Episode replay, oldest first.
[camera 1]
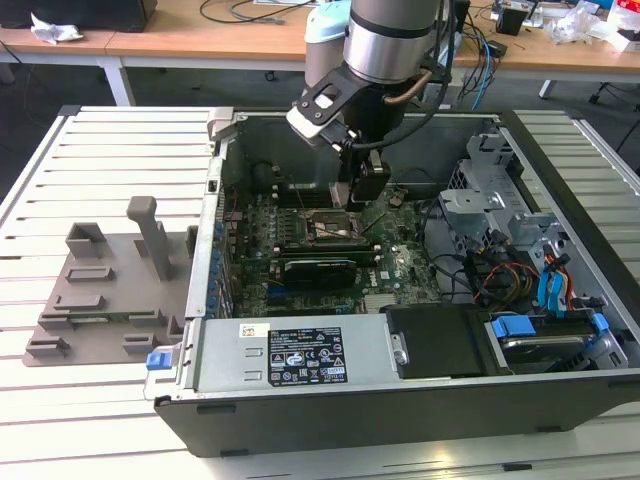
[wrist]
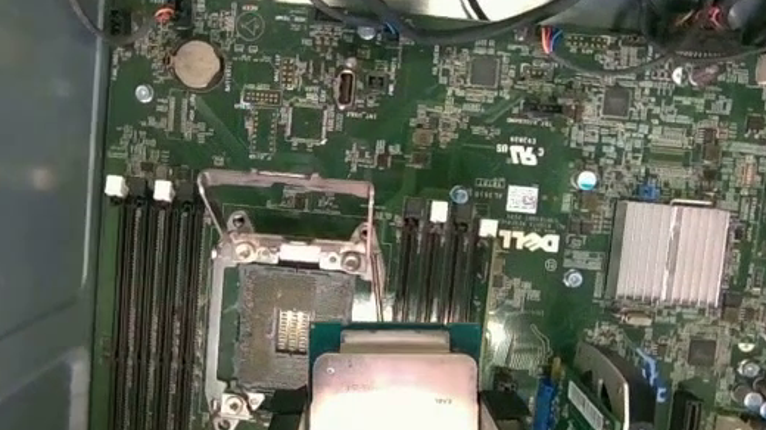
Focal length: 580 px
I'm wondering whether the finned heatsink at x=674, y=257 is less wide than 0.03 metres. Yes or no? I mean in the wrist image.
no

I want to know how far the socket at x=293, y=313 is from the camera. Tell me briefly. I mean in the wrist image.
From where the picture was taken, the socket at x=293, y=313 is about 0.259 metres away.

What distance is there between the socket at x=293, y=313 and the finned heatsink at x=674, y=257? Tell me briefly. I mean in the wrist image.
Straight-line distance, the socket at x=293, y=313 to the finned heatsink at x=674, y=257: 0.165 metres.

